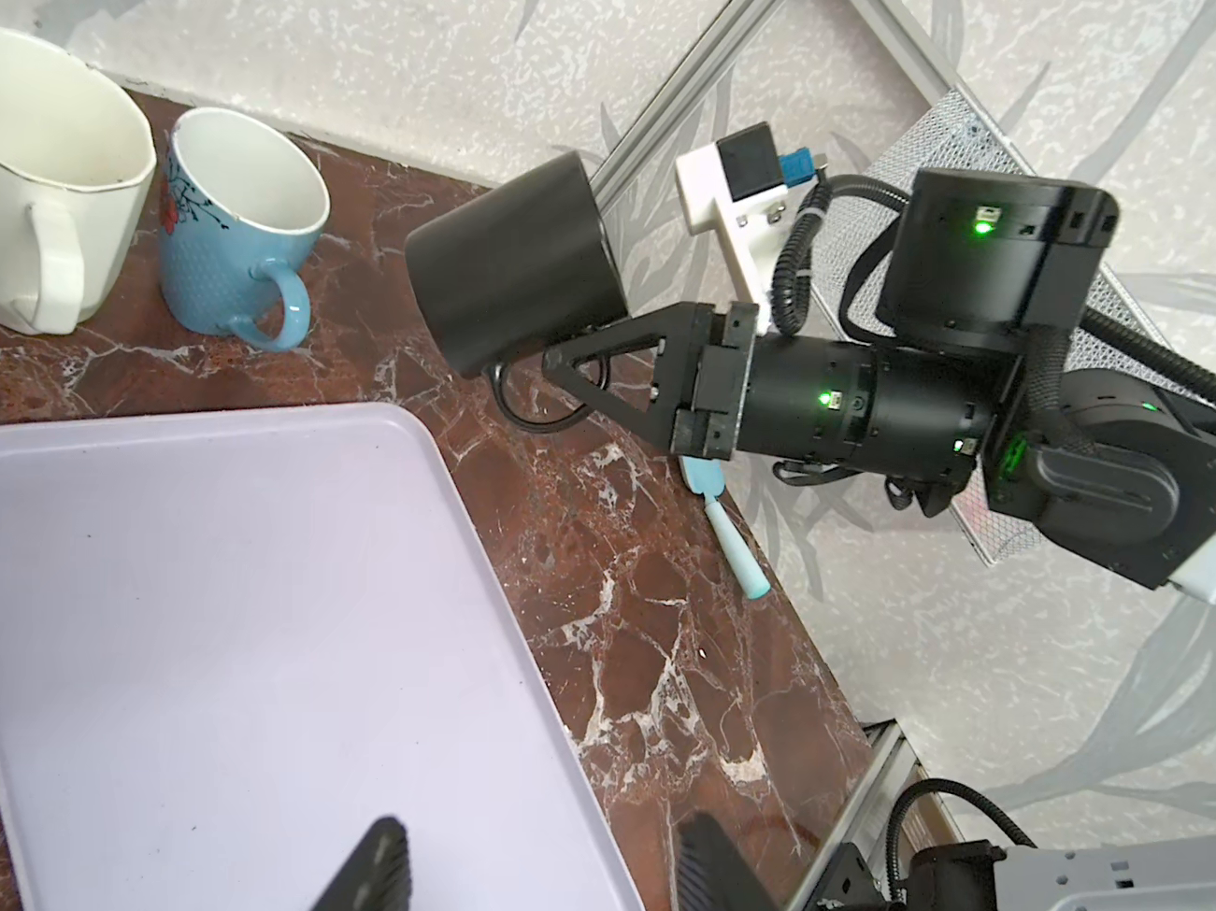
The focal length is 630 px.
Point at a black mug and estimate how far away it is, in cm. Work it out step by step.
Pixel: (516, 264)
Opposite edges: (419, 306), (604, 232)
Apparent span = √((604 - 419)² + (306 - 232)²) = 199 px
Real span ≈ 9.5 cm
Distance = focal length · real span / apparent span = 630 · 9.5 / 199 = 30.1 cm
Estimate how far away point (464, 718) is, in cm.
38.6
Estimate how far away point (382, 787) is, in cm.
33.7
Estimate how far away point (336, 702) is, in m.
0.342
